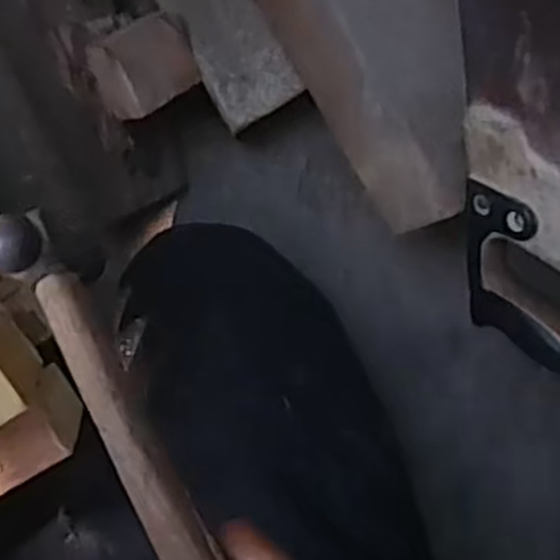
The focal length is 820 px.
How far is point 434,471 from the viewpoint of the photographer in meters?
0.679

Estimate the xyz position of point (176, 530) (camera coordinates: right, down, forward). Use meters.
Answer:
(-0.040, 0.095, 0.313)

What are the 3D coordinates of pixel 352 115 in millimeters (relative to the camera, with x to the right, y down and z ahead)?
(48, -110, 552)

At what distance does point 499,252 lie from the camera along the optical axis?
0.518 meters

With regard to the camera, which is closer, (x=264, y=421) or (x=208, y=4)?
(x=264, y=421)

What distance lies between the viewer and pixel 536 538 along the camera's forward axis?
69.9 centimetres

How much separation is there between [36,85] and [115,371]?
34.1cm

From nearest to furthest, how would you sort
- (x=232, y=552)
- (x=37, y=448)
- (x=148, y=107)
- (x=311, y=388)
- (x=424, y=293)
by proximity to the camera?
(x=232, y=552) → (x=37, y=448) → (x=311, y=388) → (x=148, y=107) → (x=424, y=293)

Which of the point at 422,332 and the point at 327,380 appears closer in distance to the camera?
the point at 327,380

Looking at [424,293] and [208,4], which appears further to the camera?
[424,293]

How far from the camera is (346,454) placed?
484 millimetres

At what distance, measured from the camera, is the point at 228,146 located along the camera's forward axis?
64.9 cm

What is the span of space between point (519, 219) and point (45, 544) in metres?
0.342

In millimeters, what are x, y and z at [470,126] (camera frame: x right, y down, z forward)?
(113, -92, 496)

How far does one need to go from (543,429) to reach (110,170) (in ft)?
1.334

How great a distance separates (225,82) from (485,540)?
0.452m

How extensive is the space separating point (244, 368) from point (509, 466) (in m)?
0.329

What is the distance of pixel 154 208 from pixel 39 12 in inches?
6.46

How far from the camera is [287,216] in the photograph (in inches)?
26.19

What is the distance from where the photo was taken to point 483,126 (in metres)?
0.487

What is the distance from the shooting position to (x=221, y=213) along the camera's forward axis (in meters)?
0.664

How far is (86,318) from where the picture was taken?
1.039 feet

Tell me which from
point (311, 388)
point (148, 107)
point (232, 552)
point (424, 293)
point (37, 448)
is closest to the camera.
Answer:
point (232, 552)
